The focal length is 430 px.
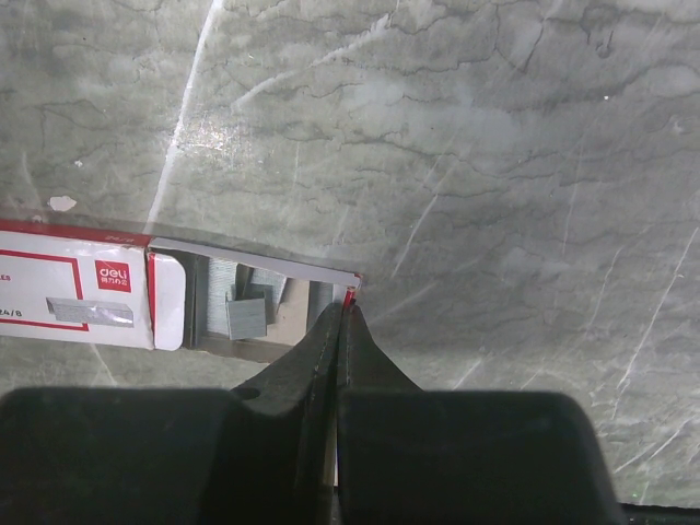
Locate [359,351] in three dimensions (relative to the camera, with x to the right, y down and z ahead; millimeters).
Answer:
(0, 21, 99)

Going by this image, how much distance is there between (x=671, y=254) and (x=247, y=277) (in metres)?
0.140

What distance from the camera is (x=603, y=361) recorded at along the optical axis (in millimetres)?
164

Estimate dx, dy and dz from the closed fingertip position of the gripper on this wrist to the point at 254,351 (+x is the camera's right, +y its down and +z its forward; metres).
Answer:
(-0.033, 0.015, 0.008)

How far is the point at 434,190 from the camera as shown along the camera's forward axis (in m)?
0.129

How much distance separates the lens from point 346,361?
0.094m

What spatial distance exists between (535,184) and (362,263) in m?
0.058

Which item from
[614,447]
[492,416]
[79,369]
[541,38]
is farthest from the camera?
[614,447]

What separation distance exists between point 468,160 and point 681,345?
0.376 feet

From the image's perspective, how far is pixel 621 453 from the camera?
0.192 metres

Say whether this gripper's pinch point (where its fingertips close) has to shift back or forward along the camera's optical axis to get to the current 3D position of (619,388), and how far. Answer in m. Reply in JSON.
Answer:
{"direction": "forward", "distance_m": 0.023}

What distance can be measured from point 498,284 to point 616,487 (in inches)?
5.53

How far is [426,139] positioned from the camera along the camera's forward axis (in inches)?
4.79

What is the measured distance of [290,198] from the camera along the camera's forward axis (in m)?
0.131

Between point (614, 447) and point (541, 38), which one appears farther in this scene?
point (614, 447)

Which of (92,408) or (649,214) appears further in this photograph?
(649,214)

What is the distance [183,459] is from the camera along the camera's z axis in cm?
3.0

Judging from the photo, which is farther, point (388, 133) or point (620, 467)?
point (620, 467)

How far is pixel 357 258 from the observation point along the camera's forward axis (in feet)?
0.462

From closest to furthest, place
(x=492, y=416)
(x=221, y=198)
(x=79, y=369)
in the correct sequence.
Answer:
(x=492, y=416)
(x=221, y=198)
(x=79, y=369)

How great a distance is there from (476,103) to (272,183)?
62 millimetres

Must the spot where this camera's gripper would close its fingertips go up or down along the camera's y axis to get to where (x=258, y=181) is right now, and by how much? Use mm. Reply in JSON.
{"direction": "up", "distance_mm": 42}

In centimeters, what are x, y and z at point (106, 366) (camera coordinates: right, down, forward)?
(-9.7, 4.1, 16.5)

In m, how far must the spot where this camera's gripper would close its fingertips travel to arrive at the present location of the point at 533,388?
0.085

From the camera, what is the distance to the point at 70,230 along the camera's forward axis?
0.436 feet

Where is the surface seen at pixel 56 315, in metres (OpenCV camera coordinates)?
(-0.101, 0.018, 0.142)

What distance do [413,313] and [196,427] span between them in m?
0.124
